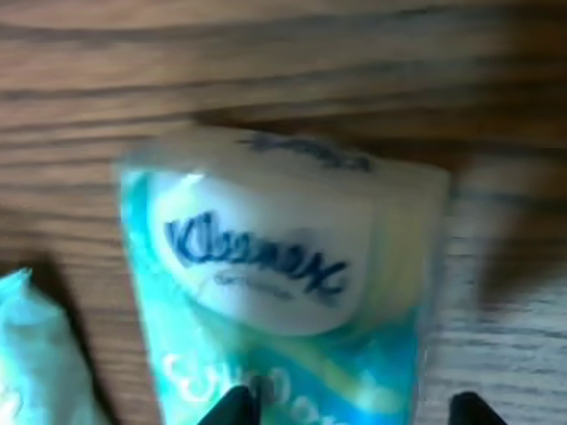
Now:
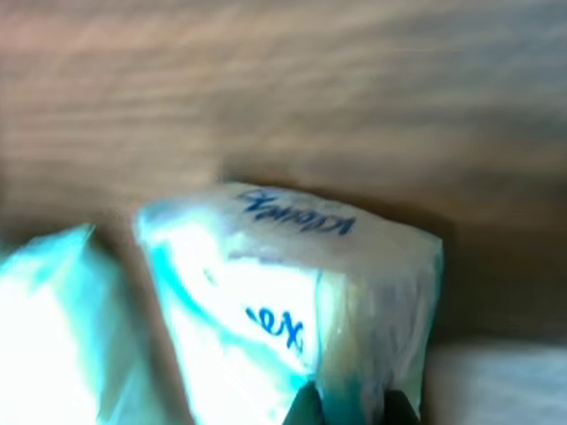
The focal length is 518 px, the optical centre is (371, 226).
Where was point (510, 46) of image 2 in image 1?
[460, 85]
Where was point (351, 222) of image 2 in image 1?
moved
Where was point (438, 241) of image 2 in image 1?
moved
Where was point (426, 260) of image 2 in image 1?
moved
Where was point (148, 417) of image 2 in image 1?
out of view
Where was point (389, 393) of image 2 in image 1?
on the gripper
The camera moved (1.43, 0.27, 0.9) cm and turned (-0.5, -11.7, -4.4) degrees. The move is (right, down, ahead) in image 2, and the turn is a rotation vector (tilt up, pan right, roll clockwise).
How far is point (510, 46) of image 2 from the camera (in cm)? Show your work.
Same point in image 1: (460, 85)
Lens distortion: small
With the camera's turn undone = (460, 85) rotated by (0.5, 11.7, 4.4) degrees = (587, 83)
Disparity in x = 587 - 510 = 77 px
Pixels from centre = 587 - 371 = 216 px
Depth = (focal length * move right - pixels from centre * move ahead) / disparity = (518 * 1.43 - 216 * 0.9) / 77 = (740.74 - 194.4) / 77 = 546.34 / 77 = 7.1 cm
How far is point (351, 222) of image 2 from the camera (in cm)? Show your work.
Same point in image 1: it moved, so can't triangulate
Depth by eye: about 9.5 cm
